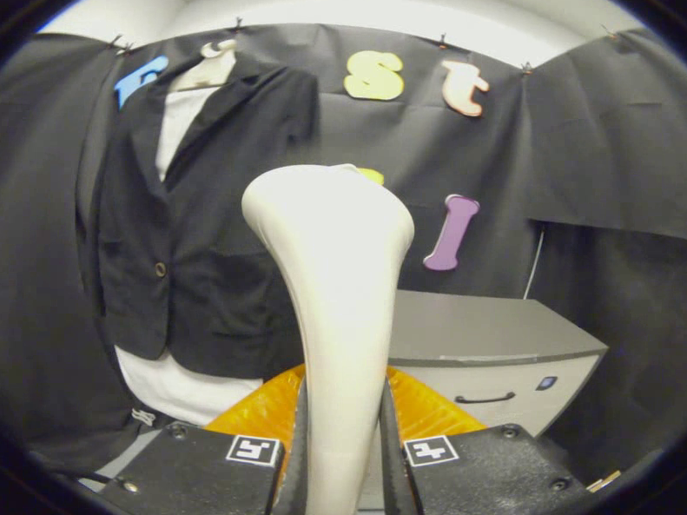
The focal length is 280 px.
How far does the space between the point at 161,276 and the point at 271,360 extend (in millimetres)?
239

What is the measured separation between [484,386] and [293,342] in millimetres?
315

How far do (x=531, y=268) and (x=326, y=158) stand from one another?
85.5 centimetres

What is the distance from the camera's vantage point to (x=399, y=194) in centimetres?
84.7

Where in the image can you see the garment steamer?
(332, 286)

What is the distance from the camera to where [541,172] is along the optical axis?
748 mm

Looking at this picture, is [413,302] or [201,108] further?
[413,302]

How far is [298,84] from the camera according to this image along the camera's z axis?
39.6cm

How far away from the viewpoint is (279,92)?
1.262 ft

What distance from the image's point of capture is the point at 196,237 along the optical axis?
37.8 centimetres

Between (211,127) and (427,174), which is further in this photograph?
(427,174)

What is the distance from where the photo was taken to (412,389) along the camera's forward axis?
10.9cm

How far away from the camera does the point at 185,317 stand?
388mm

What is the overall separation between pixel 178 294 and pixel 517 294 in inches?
41.84

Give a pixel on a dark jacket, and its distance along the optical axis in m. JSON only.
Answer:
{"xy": [194, 225], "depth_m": 0.377}

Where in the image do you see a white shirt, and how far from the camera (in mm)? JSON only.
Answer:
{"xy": [179, 386], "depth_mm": 399}

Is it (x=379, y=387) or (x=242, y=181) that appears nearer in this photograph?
(x=379, y=387)

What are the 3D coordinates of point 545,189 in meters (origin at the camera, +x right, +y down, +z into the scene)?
(0.683, -0.262, 0.737)

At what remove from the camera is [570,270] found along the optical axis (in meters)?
0.671

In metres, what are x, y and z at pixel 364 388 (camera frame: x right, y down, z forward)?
(0.009, 0.065, 0.108)
